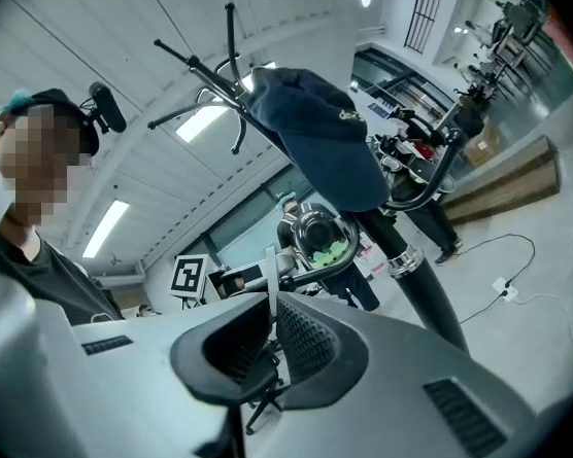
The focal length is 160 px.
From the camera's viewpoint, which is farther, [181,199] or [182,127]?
[181,199]

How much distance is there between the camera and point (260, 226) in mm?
3046

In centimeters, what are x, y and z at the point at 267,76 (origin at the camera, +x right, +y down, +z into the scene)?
(-1.8, -18.0, 13.4)

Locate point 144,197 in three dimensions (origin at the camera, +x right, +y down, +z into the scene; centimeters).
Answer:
(-199.3, -42.3, 164.9)

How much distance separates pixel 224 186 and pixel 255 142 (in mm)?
1019

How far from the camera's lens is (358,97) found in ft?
9.015

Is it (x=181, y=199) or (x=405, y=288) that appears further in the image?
(x=181, y=199)

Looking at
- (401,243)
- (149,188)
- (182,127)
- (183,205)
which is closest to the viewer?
(401,243)

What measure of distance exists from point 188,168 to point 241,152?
92.3cm

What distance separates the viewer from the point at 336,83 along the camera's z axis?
2.060m

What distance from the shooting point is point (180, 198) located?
87.06 inches

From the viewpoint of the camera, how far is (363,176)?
6.03 inches

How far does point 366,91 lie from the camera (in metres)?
2.964

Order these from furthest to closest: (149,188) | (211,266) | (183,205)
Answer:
1. (183,205)
2. (149,188)
3. (211,266)

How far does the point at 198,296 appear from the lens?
180 millimetres

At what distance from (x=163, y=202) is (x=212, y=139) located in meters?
1.278

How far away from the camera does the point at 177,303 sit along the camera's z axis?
2.577 metres

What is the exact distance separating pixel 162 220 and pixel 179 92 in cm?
221.8

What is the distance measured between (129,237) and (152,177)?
1.358 m

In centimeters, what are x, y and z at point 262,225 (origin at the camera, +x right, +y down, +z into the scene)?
(-47.8, -5.9, 304.5)

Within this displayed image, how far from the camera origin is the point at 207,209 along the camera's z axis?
2.729 meters

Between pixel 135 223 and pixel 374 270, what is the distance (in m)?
3.829

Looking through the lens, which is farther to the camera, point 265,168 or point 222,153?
point 265,168
